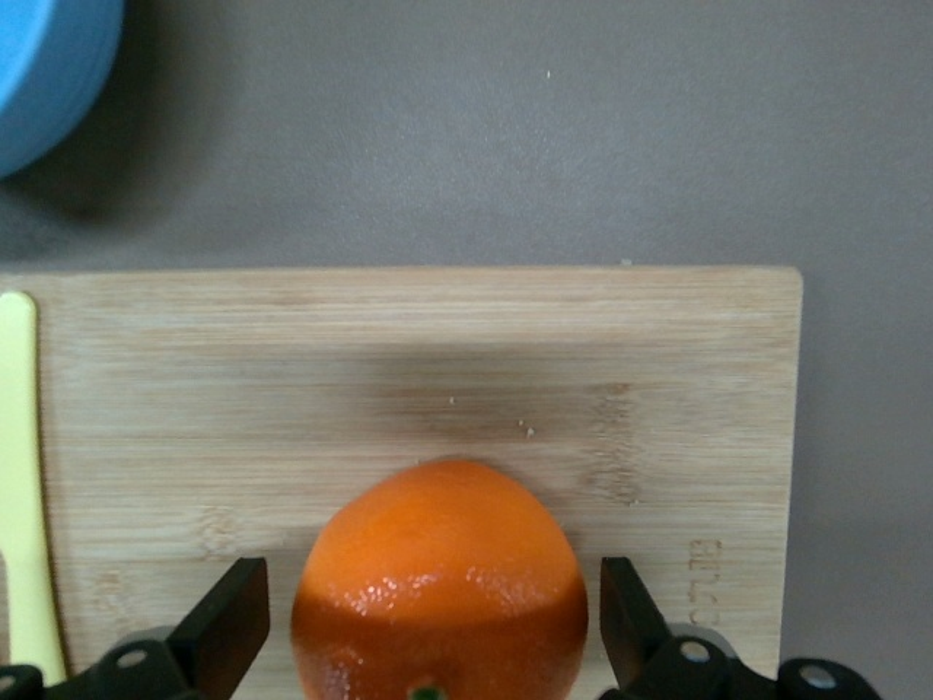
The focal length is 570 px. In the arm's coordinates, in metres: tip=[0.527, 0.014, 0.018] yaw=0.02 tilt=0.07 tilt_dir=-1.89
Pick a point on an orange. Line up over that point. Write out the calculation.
Orange: pixel (440, 585)
Going straight down, the gripper lands at: (435, 569)
Error right in the picture ≈ 0.004 m
Error up in the picture ≈ 0.017 m (as if seen from straight overhead; perspective puts the point's pixel below the landing spot)
Picture right, in the arm's axes = (cos(yaw), sin(yaw)) = (cos(0.02), sin(0.02)) = (1.000, 0.020)
Picture up, in the arm's axes = (-sin(yaw), cos(yaw)) = (-0.020, 1.000)
Move = error right × picture right + error up × picture up = 0.004 × (1.000, 0.020) + 0.017 × (-0.020, 1.000) = (0.004, 0.017) m
Target = tip + move = (0.527, 0.014) + (0.004, 0.017) = (0.531, 0.031) m
Distance to move = √(0.004² + 0.017²) = 0.017 m
Lined up before the move (within 0.02 m)? 0.017 < 0.02, so yes
